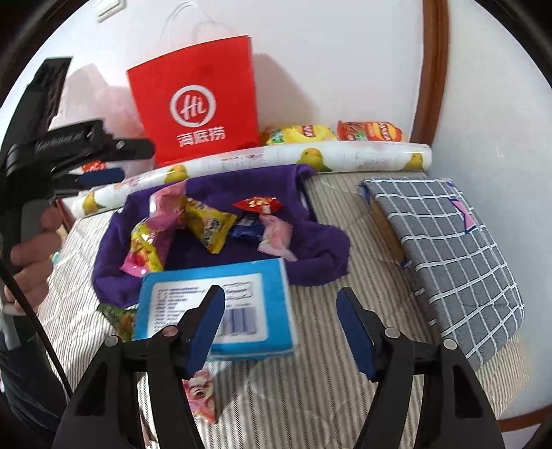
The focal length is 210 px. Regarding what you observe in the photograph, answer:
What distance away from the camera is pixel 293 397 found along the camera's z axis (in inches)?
6.52

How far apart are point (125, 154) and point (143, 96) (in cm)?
27.0

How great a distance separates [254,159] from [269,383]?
13.11 inches

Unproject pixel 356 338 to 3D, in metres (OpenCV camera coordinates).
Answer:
(0.034, 0.046, 0.082)

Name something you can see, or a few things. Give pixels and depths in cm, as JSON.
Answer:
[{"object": "blue rectangular pack", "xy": [241, 276], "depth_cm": 19.5}, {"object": "flowered packet", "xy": [201, 394], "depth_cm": 13.6}, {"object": "grey checked cushion", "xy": [448, 249], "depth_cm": 24.2}]

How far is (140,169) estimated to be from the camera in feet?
1.236

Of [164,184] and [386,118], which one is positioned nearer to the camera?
[164,184]

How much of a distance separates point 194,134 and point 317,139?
25.2cm

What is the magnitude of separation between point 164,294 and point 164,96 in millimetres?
331

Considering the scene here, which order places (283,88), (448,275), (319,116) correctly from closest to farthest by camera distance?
(448,275)
(283,88)
(319,116)

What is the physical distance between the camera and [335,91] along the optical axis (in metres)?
0.423

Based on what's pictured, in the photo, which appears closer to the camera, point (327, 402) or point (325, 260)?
point (327, 402)

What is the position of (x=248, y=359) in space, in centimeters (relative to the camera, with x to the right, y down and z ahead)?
(-3.2, 12.5, 18.7)

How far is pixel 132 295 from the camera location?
0.224 meters

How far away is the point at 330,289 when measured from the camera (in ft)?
0.811

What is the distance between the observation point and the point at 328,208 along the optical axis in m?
0.343

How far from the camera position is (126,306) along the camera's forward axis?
8.99 inches

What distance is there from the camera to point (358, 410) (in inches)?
5.86
